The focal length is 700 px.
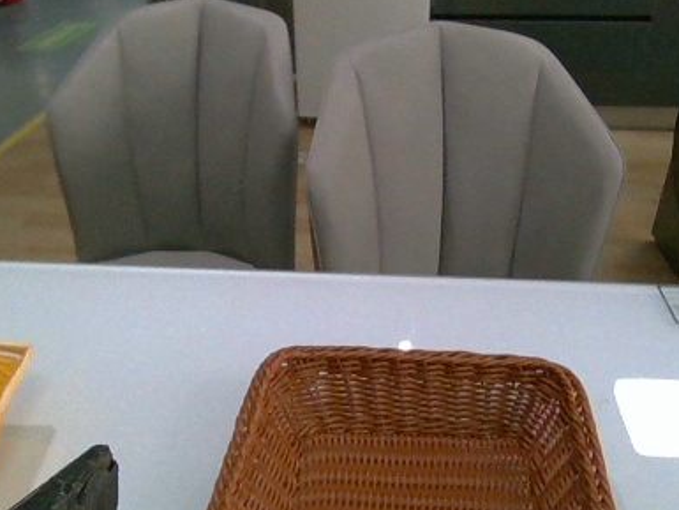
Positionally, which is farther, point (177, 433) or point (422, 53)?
point (422, 53)

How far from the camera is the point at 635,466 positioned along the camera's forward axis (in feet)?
1.79

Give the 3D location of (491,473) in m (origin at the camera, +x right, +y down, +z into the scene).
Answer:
(0.116, 0.168, 0.526)

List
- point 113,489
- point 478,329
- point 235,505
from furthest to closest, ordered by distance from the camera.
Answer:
point 478,329 → point 235,505 → point 113,489

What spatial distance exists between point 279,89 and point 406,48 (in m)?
0.24

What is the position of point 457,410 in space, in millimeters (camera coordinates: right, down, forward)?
(95, 125, 554)

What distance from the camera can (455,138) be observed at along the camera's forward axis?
1.04m

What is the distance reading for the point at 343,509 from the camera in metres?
0.49

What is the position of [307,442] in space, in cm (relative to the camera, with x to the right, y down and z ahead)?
(-2.5, 15.0, 55.2)

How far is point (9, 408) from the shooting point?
60.0cm

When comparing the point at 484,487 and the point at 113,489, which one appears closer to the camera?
the point at 113,489

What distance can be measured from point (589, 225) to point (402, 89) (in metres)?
0.34

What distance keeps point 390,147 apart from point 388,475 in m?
0.61

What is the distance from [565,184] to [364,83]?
0.33m

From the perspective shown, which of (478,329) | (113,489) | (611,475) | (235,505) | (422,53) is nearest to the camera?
(113,489)

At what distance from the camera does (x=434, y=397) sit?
55.1 cm

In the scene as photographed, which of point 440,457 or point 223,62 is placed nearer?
point 440,457

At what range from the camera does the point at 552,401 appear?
53.2 cm

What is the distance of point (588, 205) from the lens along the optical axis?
1.03 metres

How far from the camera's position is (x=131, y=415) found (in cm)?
59.2

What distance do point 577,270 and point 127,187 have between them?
812 mm

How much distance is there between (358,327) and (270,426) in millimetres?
225

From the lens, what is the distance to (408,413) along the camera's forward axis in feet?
1.83
